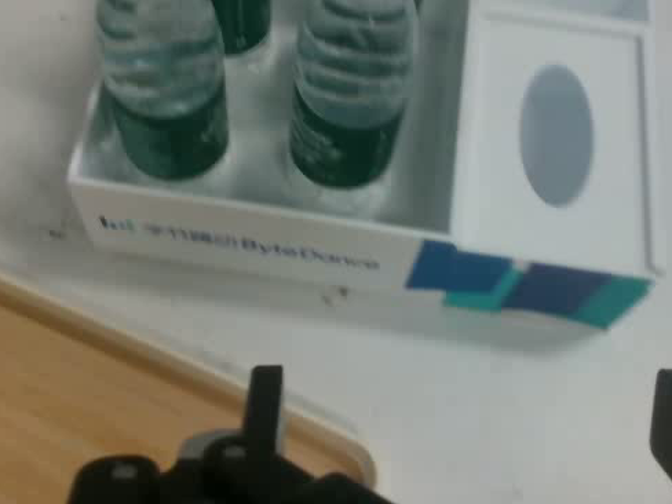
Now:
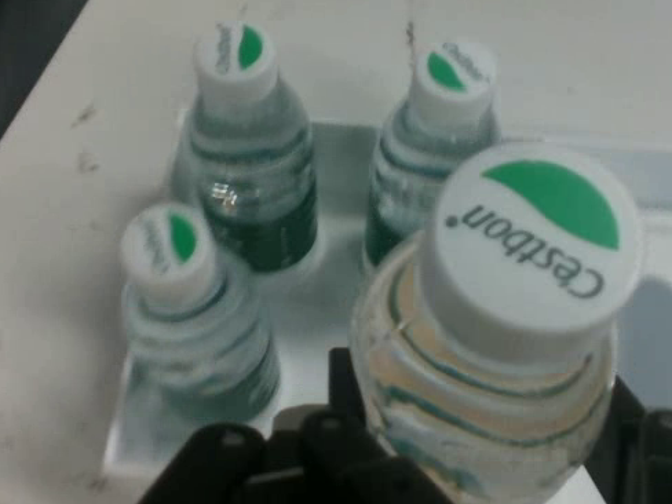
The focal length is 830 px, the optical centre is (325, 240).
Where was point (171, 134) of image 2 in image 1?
out of view
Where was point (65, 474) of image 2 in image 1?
[27, 222]
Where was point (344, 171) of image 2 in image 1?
out of view
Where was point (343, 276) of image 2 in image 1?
[290, 76]
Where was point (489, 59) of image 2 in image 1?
out of view
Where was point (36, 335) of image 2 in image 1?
[4, 107]
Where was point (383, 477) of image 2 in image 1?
on the gripper
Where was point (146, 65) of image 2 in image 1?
out of view
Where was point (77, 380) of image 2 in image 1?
[42, 147]
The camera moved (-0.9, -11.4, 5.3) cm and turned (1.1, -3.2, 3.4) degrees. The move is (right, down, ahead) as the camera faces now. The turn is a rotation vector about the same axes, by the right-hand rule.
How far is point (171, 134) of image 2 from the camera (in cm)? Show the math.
In image 1: out of view, so can't triangulate
Estimated depth ≈ 52.3 cm
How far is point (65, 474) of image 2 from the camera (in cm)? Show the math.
In image 1: (27, 222)
Lens distortion: small
Without the rotation = (27, 222) rotated by (-1.1, 3.2, -3.4) degrees = (78, 254)
Shift in y = 254 - 474 = -220 px
Pixels from centre = 254 - 240 = 14 px
Depth = (focal length · move down - pixels from centre · move ahead) / shift = (830 · (-11.4) - 14 · 5.3) / (-220) = (-9462 - 74.2) / (-220) = -9536.2 / (-220) = 43.3 cm
